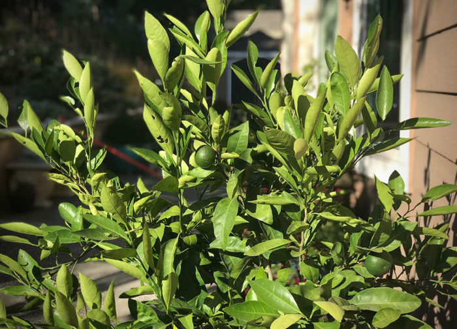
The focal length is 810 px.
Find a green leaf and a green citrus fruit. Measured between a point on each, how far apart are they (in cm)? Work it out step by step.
Green leaf: at (385, 299), depth ≈ 108.2 cm
Green citrus fruit: at (378, 264), depth ≈ 112.0 cm
Gap in the image plane ≈ 4.4 cm
Depth gap = 112.0 - 108.2 = 3.8 cm
Distance = sqrt(gap in the image plane^2 + depth gap^2) = sqrt(4.4^2 + 3.8^2) = 5.8 cm
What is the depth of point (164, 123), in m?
1.100
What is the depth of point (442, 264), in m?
1.244
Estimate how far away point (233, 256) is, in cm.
123.5
